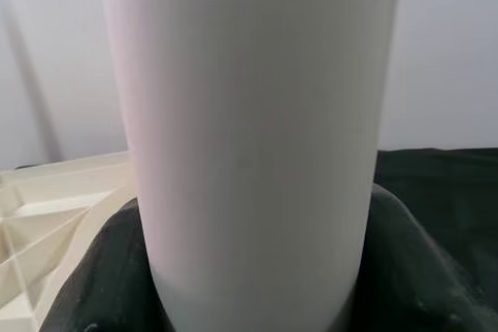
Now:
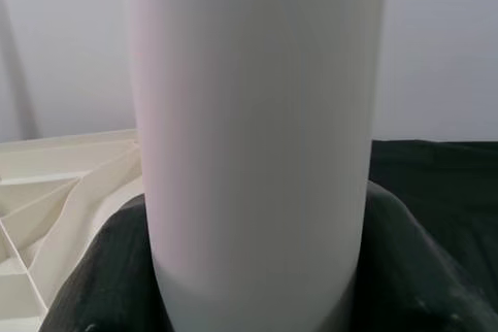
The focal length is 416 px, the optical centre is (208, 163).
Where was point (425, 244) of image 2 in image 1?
on the gripper
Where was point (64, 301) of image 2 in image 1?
on the gripper
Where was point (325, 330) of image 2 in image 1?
on the gripper
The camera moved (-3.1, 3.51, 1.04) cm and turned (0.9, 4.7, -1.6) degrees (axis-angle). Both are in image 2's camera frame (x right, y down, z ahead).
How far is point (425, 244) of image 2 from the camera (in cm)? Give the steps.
In image 1: it moves with the camera, so can't triangulate
Estimated depth ≈ 5.8 cm
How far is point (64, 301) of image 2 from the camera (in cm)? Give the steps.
In image 1: it moves with the camera, so can't triangulate
Estimated depth ≈ 5.8 cm
